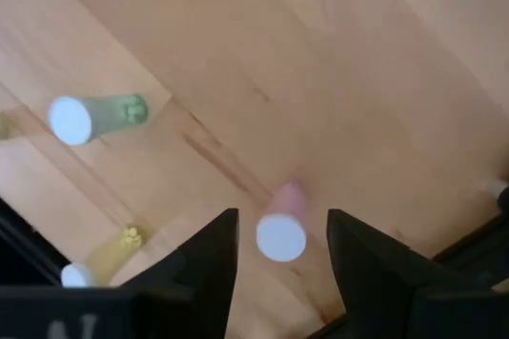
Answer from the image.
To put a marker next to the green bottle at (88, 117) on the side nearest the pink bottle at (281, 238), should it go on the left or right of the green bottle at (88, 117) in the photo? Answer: right
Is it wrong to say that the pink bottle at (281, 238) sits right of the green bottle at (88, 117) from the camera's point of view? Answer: no
